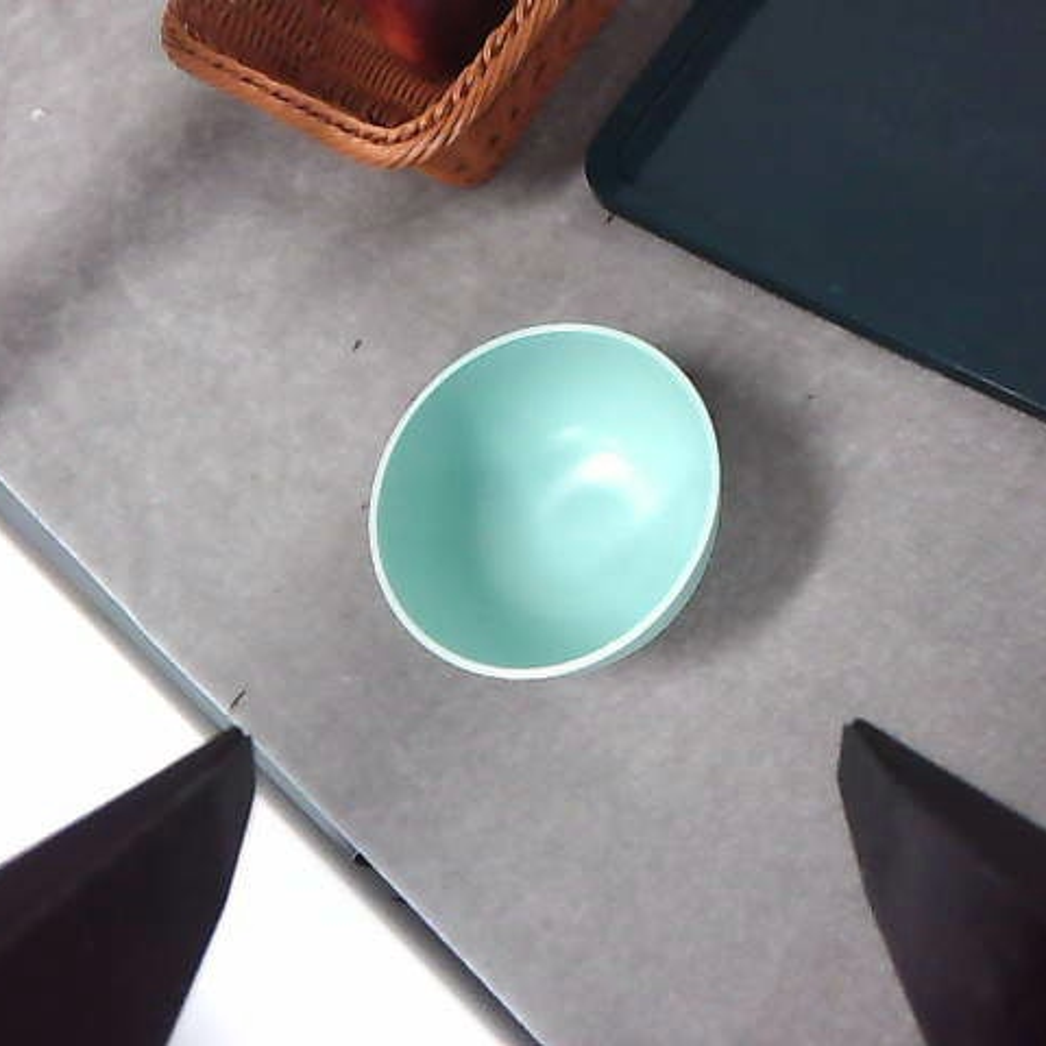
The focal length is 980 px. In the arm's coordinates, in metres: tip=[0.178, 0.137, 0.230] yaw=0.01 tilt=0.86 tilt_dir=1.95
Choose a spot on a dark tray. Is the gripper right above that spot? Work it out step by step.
Dark tray: pixel (964, 199)
Going straight down, the gripper lands at: (804, 876)
Offset right in the image ~ 0.078 m
Offset up in the image ~ 0.225 m
Image right, in the arm's axes = (cos(yaw), sin(yaw)) = (cos(0.01), sin(0.01)) = (1.000, 0.010)
Image up, in the arm's axes = (-sin(yaw), cos(yaw)) = (-0.010, 1.000)
Move = offset right * image right + offset up * image up = 0.078 * (1.000, 0.010) + 0.225 * (-0.010, 1.000) = (0.076, 0.226) m
New position = tip + move = (0.178, 0.137) + (0.076, 0.226) = (0.254, 0.363) m
Length of the move = sqrt(0.076**2 + 0.226**2) = 0.238 m
Lined up (within 0.02 m)? 0.238 >= 0.02, so no
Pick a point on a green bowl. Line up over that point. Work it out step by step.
Green bowl: pixel (543, 500)
Going straight down, the gripper lands at: (804, 876)
Offset right in the image ~ -0.082 m
Offset up in the image ~ 0.132 m
Image right, in the arm's axes = (cos(yaw), sin(yaw)) = (cos(0.01), sin(0.01)) = (1.000, 0.010)
Image up, in the arm's axes = (-sin(yaw), cos(yaw)) = (-0.010, 1.000)
Move = offset right * image right + offset up * image up = -0.082 * (1.000, 0.010) + 0.132 * (-0.010, 1.000) = (-0.083, 0.131) m
New position = tip + move = (0.178, 0.137) + (-0.083, 0.131) = (0.095, 0.268) m
Length of the move = sqrt((-0.083)**2 + 0.131**2) = 0.155 m
Lined up before moving (within 0.02 m)? 0.155 >= 0.02, so no
